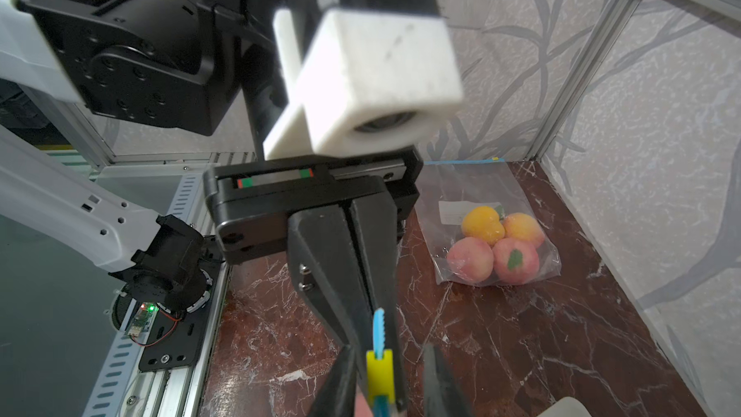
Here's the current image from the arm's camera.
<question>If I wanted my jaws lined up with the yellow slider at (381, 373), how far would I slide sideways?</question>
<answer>0.3 centimetres to the left</answer>
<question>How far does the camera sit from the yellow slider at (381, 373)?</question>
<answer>8.8 centimetres</answer>
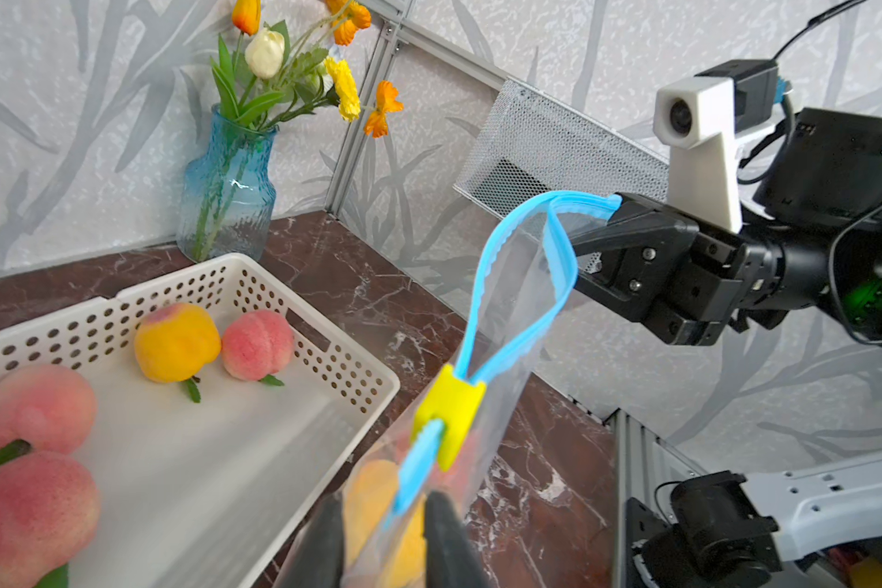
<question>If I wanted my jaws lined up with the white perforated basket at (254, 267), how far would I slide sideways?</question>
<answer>16.2 centimetres to the left</answer>
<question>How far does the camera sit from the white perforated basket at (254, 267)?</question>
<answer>47.8 centimetres</answer>
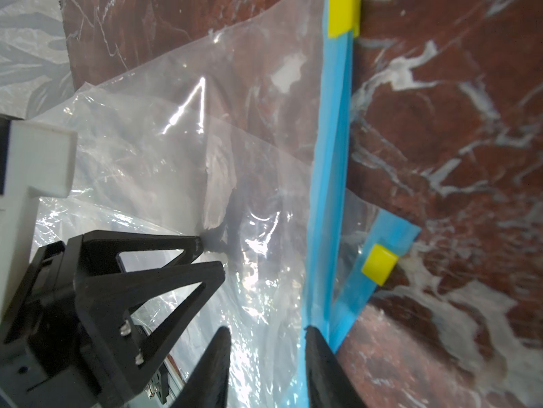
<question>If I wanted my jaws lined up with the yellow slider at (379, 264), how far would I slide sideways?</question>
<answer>4.5 centimetres to the right</answer>
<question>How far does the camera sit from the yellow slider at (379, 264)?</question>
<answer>9.2 centimetres</answer>
